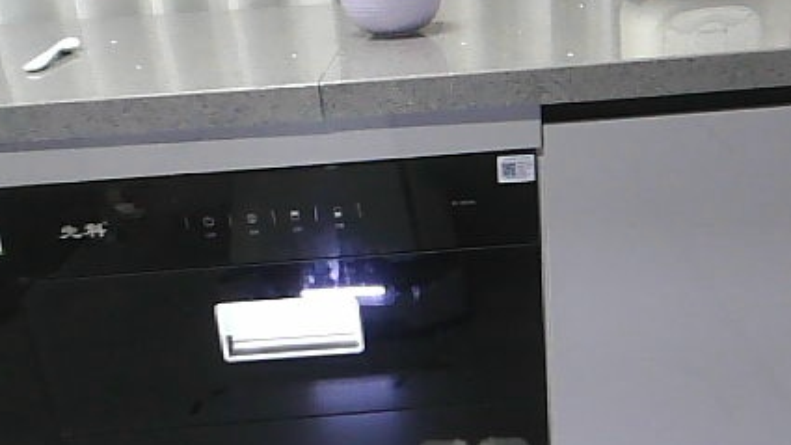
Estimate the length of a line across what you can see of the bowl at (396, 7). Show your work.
True size: about 11.6 cm
Edges: (343, 7), (438, 7)
Apparent size = 438 - 343 = 95 px
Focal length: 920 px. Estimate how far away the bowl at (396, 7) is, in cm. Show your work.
Depth = focal length * true size / apparent size = 920 * 11.6 / 95 = 112.3 cm
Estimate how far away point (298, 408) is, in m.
1.107
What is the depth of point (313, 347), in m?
1.074
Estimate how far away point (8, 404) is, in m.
1.088
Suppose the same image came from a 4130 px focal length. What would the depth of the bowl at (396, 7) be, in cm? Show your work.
Depth = focal length * true size / apparent size = 4130 * 11.6 / 95 = 504.3 cm
